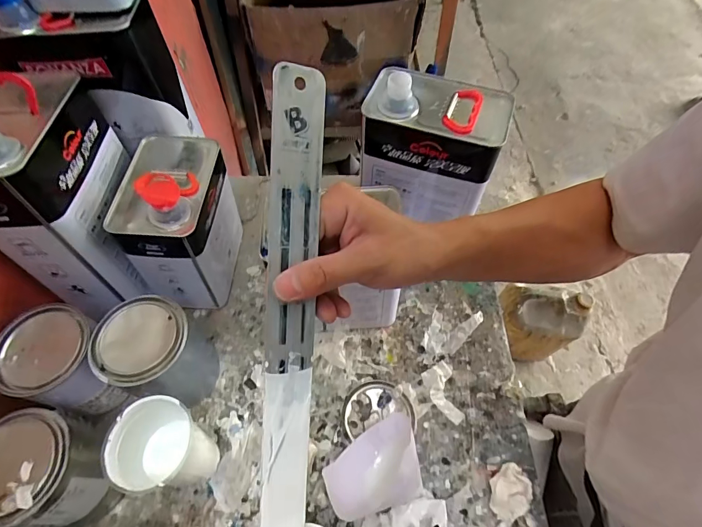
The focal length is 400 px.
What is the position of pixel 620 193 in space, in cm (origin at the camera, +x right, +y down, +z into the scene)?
(22.0, -5.7, 32.9)

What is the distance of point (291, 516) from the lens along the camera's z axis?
0.896 ft

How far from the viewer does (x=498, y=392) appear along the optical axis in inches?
21.26

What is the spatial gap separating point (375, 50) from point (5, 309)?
0.750 meters

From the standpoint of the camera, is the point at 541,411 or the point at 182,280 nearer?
the point at 182,280

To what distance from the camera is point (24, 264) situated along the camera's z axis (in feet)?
1.554

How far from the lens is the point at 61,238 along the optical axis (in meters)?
0.436

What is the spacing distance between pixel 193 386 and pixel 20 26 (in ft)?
1.488

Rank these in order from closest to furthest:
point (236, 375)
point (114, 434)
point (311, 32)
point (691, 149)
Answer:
point (691, 149) → point (114, 434) → point (236, 375) → point (311, 32)

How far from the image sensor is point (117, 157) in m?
0.518

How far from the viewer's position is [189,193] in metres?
0.494

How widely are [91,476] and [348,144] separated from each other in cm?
103.9

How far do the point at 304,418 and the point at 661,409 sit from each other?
263 millimetres

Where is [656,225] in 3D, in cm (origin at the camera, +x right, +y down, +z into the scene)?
(22.9, -2.9, 30.2)

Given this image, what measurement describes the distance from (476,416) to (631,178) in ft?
1.117

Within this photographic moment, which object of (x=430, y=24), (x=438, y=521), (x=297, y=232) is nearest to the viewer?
(x=297, y=232)

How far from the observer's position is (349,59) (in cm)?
83.3

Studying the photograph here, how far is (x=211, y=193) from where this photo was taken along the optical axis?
513 mm

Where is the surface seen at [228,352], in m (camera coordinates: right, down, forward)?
(-0.176, 0.127, 0.575)

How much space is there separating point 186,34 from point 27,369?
23.66 inches

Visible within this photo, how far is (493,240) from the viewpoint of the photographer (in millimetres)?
300

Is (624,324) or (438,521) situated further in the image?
(624,324)

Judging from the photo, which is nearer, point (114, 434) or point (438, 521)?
point (114, 434)
